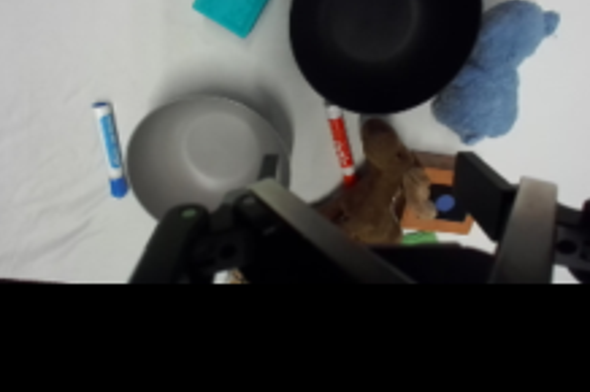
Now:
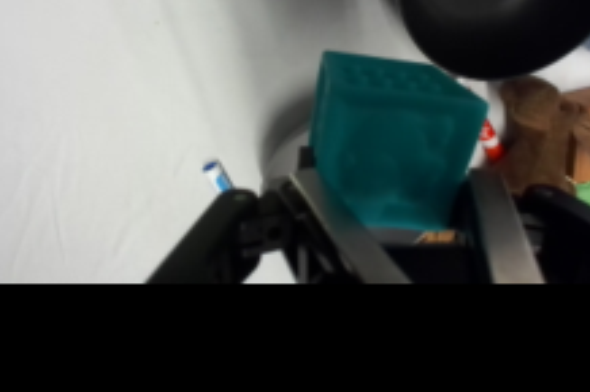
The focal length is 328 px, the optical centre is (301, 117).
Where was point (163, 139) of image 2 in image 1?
[65, 64]
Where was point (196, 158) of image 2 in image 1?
[90, 94]
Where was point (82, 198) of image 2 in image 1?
out of view
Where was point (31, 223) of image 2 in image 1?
out of view
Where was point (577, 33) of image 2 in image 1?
[419, 99]
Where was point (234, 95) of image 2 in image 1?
[144, 50]
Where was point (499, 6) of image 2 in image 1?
[381, 61]
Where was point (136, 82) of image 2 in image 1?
[59, 3]
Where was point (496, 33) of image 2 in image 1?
[372, 80]
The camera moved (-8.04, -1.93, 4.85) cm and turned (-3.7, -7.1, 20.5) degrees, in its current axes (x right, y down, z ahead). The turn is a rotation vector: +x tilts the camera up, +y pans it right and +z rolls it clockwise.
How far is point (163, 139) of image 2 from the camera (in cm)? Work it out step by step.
Match in image 1: (65, 64)
Lens distortion: small
Without the rotation = (65, 64) rotated by (3.7, 7.1, -20.5) degrees = (114, 121)
Shift in x = 114 - 163 = -49 px
Pixels from centre = 114 - 301 = -187 px
Depth = (focal length * move right - pixels from centre * move ahead) / shift = (328 * (-8.04) - (-187) * 4.85) / (-49) = (-2637.12 - (-906.95)) / (-49) = -1730.17 / (-49) = 35.3 cm
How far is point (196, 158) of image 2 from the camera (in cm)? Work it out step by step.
Match in image 1: (90, 94)
Lens distortion: small
Without the rotation = (90, 94) rotated by (3.7, 7.1, -20.5) degrees = (144, 139)
Shift in x = 144 - 196 = -52 px
Pixels from centre = 144 - 301 = -157 px
Depth = (focal length * move right - pixels from centre * move ahead) / shift = (328 * (-8.04) - (-157) * 4.85) / (-52) = (-2637.12 - (-761.45)) / (-52) = -1875.67 / (-52) = 36.1 cm
